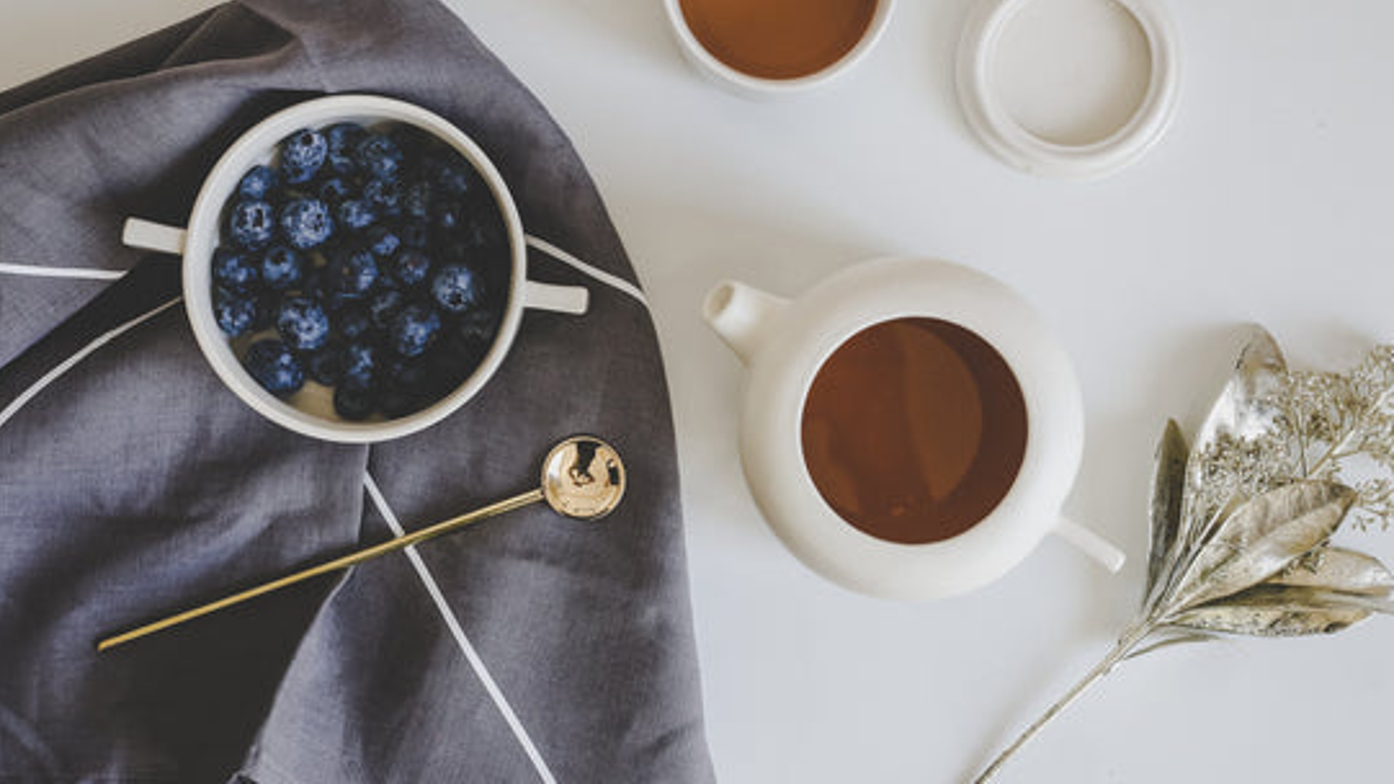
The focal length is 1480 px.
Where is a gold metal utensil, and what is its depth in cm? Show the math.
Location: (560, 488)
Endpoints: (96, 648), (622, 468)
Size in the image = sqrt((622 - 96)^2 + (648 - 468)^2) = 556 px
True size: about 17.9 cm
Distance from the camera = focal length * true size / size in the image = 1480 * 17.9 / 556 = 47.6 cm
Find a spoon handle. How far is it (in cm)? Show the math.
Location: (333, 566)
Endpoints: (96, 648), (544, 493)
Size in the image = sqrt((544 - 96)^2 + (648 - 493)^2) = 474 px
True size: about 15.2 cm
Distance from the camera = focal length * true size / size in the image = 1480 * 15.2 / 474 = 47.5 cm
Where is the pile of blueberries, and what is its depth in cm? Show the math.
Location: (362, 269)
Endpoints: (220, 241), (506, 297)
Size in the image = sqrt((506 - 220)^2 + (297 - 241)^2) = 291 px
True size: about 9.2 cm
Distance from the camera = focal length * true size / size in the image = 1480 * 9.2 / 291 = 46.8 cm
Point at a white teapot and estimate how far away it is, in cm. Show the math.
Location: (905, 419)
Endpoints: (709, 295), (1117, 563)
Size in the image = sqrt((1117 - 709)^2 + (563 - 295)^2) = 488 px
True size: about 14.3 cm
Distance from the camera = focal length * true size / size in the image = 1480 * 14.3 / 488 = 43.4 cm
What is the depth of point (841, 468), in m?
0.44
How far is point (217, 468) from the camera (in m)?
0.48
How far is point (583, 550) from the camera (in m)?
0.48
